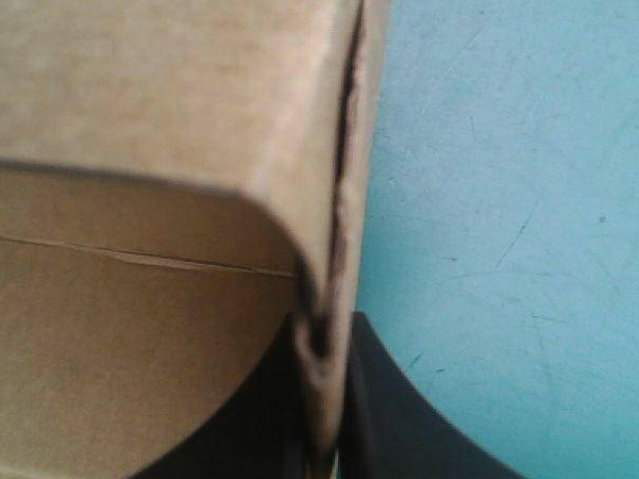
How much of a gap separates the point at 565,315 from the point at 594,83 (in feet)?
0.369

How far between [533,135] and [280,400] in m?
0.216

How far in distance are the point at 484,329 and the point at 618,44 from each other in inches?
5.93

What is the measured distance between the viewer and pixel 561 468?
268mm

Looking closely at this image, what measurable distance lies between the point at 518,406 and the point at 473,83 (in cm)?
16.0

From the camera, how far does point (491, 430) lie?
0.878ft

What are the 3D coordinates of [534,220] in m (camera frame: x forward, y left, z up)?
(0.257, -0.104, 0.009)

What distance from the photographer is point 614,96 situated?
0.819 feet

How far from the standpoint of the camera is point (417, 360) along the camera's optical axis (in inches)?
10.43

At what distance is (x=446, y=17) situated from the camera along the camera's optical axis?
25.0 centimetres

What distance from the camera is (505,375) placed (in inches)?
10.40

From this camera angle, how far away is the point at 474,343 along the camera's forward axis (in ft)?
0.864

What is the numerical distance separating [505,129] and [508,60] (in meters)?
0.033

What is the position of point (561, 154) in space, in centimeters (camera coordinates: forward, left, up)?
(25.3, -11.7, 4.1)

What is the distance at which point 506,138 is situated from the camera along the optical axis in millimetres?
254

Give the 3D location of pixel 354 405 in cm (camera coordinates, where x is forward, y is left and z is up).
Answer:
(8.7, -0.6, -2.7)

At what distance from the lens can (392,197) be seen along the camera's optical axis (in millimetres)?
259

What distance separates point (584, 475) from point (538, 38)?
21.5 centimetres
